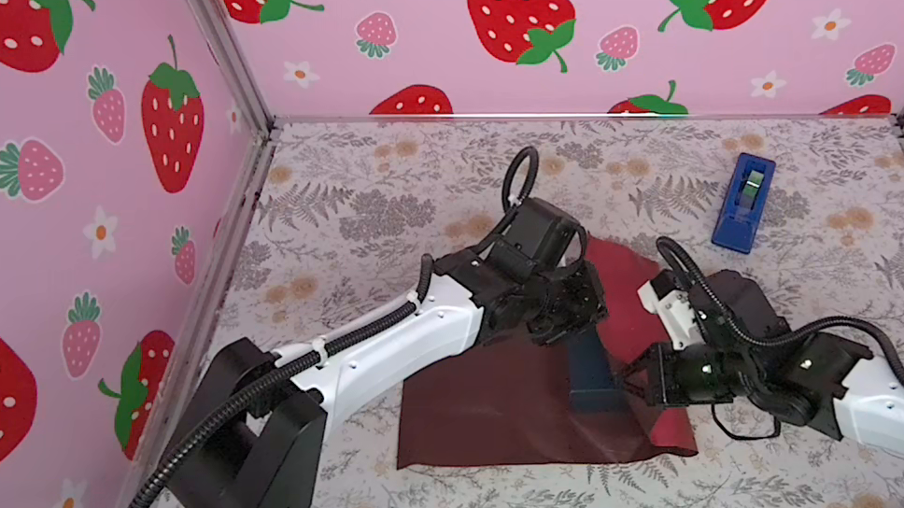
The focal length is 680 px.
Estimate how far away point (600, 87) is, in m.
1.222
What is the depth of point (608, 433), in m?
0.881
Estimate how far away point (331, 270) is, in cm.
104.5
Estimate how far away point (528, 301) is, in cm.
66.0
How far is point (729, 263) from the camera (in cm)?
104.7
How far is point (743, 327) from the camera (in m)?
0.625
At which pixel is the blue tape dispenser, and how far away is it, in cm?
(739, 218), 102.0 cm
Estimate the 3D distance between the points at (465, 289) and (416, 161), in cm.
61.3
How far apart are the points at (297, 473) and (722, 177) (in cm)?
86.5
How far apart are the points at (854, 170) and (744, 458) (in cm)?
55.6
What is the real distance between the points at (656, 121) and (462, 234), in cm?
41.9
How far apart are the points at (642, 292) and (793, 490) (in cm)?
32.2
